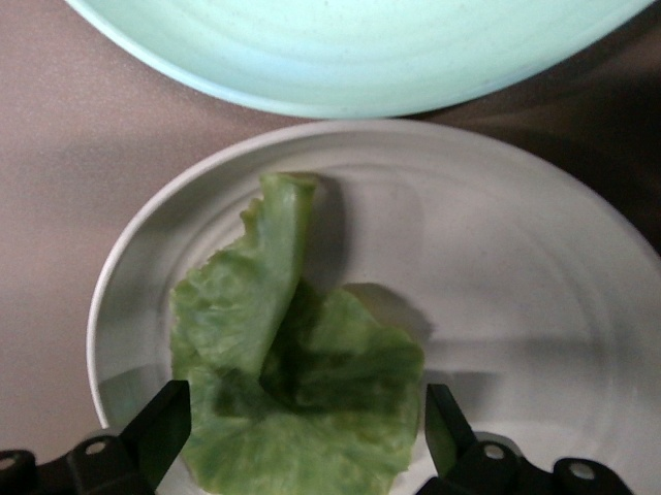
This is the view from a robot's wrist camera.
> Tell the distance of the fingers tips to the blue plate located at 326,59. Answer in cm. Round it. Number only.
13
